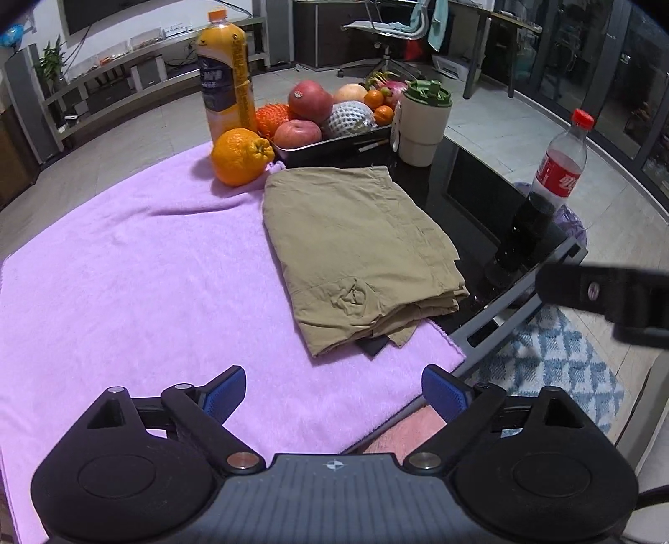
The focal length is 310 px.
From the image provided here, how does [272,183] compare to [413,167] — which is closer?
[272,183]

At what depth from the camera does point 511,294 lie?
38.1cm

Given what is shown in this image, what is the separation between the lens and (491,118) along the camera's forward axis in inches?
60.18

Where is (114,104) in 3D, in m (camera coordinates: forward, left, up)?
(1.401, 1.498, 1.295)

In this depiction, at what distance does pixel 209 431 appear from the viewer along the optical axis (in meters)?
0.070

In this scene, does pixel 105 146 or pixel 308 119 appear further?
pixel 105 146

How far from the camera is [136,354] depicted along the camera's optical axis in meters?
0.321

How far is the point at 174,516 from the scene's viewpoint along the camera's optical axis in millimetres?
40

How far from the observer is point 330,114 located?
20.07 inches

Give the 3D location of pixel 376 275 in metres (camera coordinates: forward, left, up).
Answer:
(0.355, -0.045, 0.024)

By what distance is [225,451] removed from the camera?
0.063m

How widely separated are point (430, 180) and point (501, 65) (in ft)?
8.219

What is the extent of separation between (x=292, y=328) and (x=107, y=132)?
2.255 metres

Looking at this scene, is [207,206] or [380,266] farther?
[207,206]

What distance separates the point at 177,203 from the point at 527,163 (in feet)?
5.110

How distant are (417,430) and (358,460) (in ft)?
0.824

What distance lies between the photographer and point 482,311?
364mm

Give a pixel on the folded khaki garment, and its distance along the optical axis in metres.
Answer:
(356, 247), 0.382 metres
